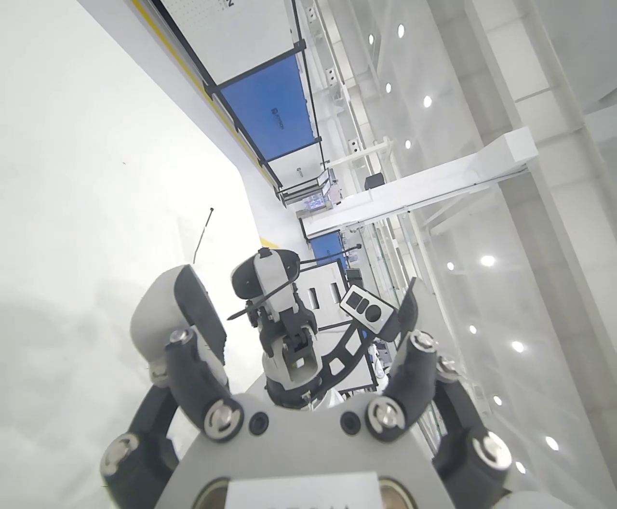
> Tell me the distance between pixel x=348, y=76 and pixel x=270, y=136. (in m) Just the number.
3.635
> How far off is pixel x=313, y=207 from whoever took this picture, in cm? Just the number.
434.3
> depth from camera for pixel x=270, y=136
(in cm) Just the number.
260.9
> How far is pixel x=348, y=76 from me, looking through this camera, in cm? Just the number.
472.8
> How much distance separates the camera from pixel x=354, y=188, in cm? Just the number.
494.8
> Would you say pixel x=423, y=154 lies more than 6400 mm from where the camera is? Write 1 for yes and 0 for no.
0
